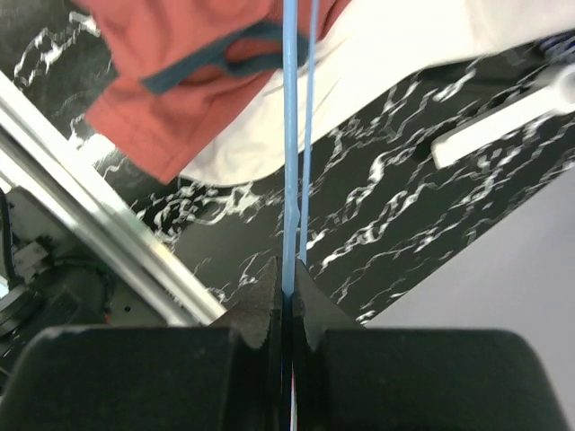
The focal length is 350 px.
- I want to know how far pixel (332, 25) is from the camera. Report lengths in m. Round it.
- 0.32 m
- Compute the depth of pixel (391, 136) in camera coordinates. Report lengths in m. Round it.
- 0.39 m
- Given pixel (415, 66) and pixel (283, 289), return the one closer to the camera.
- Pixel (283, 289)
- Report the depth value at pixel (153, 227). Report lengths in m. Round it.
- 0.35 m
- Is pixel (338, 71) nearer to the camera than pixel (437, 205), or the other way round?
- Pixel (338, 71)
